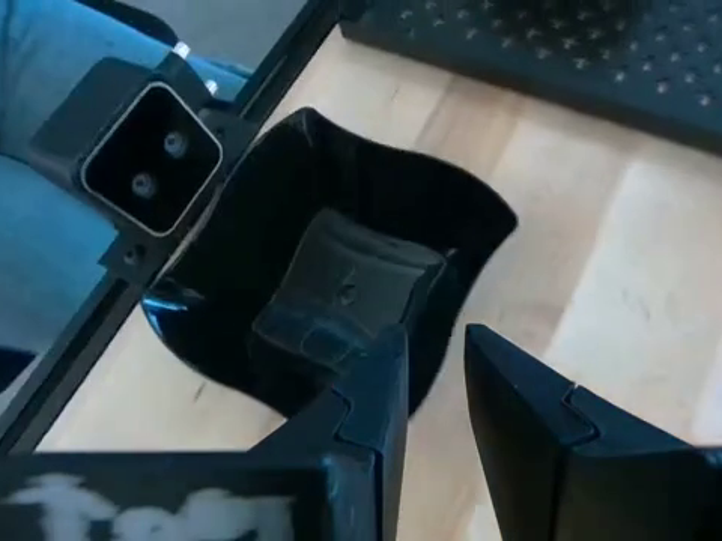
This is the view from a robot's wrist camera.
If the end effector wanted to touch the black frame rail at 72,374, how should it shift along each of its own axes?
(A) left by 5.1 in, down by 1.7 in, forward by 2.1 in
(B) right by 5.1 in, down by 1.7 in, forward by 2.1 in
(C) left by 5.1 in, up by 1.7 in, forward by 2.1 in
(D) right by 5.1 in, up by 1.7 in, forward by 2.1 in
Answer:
A
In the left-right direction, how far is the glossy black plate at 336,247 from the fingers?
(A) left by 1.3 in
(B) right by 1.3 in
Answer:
A
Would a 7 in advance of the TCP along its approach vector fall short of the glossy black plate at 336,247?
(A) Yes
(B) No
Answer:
B
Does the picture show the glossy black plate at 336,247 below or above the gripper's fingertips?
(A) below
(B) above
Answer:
B
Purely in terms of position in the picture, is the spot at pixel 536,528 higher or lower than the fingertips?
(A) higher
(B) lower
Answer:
B
